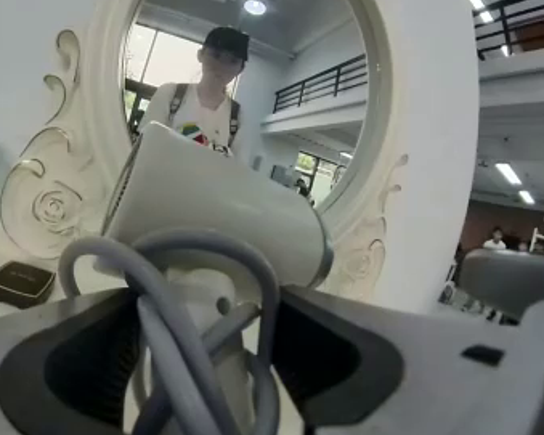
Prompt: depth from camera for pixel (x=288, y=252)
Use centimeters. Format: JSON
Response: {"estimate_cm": 10.8}

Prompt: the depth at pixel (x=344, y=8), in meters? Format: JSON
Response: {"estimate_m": 0.386}

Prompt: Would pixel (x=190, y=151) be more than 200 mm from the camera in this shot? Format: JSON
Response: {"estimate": false}

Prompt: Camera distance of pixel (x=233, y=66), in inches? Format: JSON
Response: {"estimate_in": 12.4}

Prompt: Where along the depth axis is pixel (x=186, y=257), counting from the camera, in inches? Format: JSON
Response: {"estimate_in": 3.0}

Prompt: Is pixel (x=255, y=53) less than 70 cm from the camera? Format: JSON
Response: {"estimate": true}

